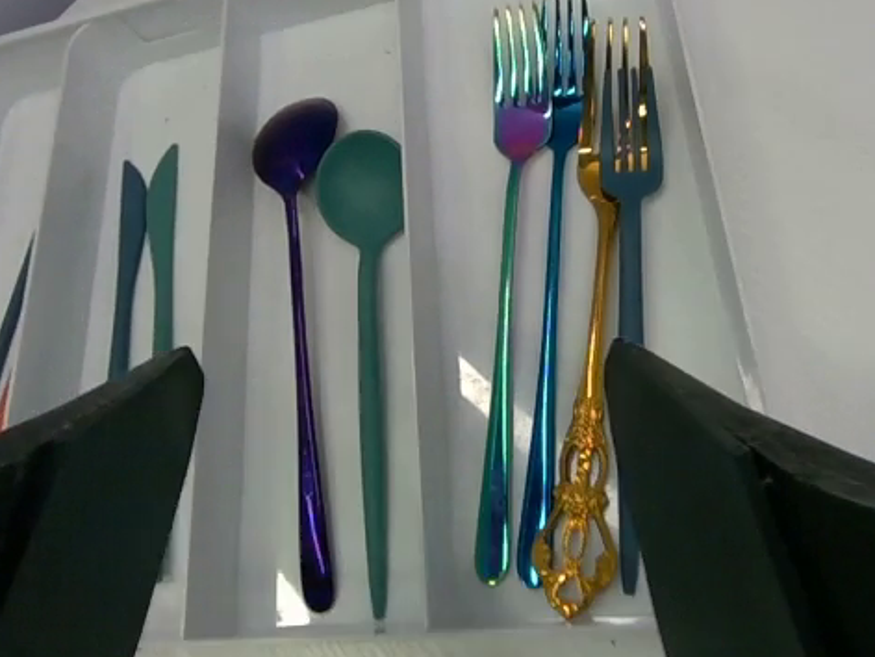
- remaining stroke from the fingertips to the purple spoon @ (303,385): 6 cm.
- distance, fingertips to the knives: 20 cm.
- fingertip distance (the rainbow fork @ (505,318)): 11 cm.
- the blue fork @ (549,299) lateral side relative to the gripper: Right.
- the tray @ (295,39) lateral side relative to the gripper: Left.
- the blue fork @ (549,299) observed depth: 26 cm.
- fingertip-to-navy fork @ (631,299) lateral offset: 7 cm to the right.
